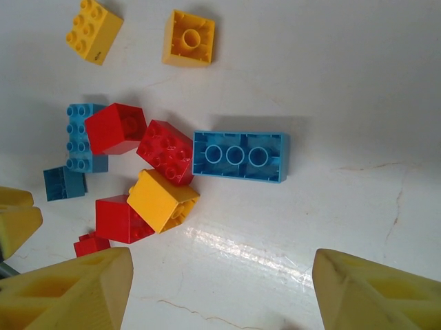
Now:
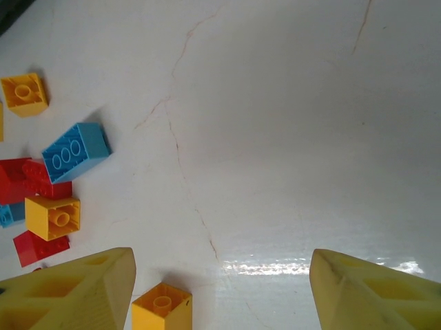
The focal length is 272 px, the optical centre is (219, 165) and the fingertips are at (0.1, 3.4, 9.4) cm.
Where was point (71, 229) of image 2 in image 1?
[176, 222]
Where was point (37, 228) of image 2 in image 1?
[146, 211]
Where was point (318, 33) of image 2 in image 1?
out of view
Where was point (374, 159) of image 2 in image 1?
out of view
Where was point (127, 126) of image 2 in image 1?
[329, 159]
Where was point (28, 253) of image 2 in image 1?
[116, 229]
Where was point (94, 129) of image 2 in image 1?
[287, 143]
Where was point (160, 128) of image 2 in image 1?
[382, 190]
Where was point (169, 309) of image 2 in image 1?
out of view
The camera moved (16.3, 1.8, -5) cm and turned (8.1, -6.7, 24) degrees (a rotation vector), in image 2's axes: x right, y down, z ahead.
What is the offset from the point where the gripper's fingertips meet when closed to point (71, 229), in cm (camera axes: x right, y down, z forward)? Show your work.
Same point in image 1: (176, 222)
Lens distortion: small
Corrected for the turn = (176, 222) rotated by (-8.1, 6.7, -24) degrees = (242, 269)
Shift in x = 242 − 71 = 171 px
Pixels from centre = 242 − 219 = 23 px
Depth = (focal length × move right − pixels from centre × move ahead) ÷ shift = (272 × 16.3 − 23 × (-5)) ÷ 171 = (4433.6 − (-115)) ÷ 171 = 4548.6 ÷ 171 = 26.6 cm
Right of the camera ≈ -14.7 cm
Down from the camera ≈ 6.4 cm
From the fingertips = (right, down, depth) − fingertips = (-14.7, 6.4, 26.6) − (0.1, 3.4, 9.4) = (-14.8, 3.0, 17.2) cm
Between the fingers? no
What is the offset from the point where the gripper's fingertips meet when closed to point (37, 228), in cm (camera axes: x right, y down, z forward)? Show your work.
Same point in image 1: (146, 211)
Lens distortion: small
Corrected for the turn = (146, 211) rotated by (-8.1, 6.7, -24) degrees = (209, 269)
Shift in x = 209 − 37 = 172 px
Pixels from centre = 209 − 219 = -10 px
Depth = (focal length × move right − pixels from centre × move ahead) ÷ shift = (272 × 16.3 − (-10) × (-5)) ÷ 172 = (4433.6 − 50) ÷ 172 = 4383.6 ÷ 172 = 25.5 cm
Right of the camera ≈ -17.3 cm
Down from the camera ≈ 6.1 cm
From the fingertips = (right, down, depth) − fingertips = (-17.3, 6.1, 25.5) − (0.1, 3.4, 9.4) = (-17.4, 2.7, 16.1) cm
Between the fingers? no
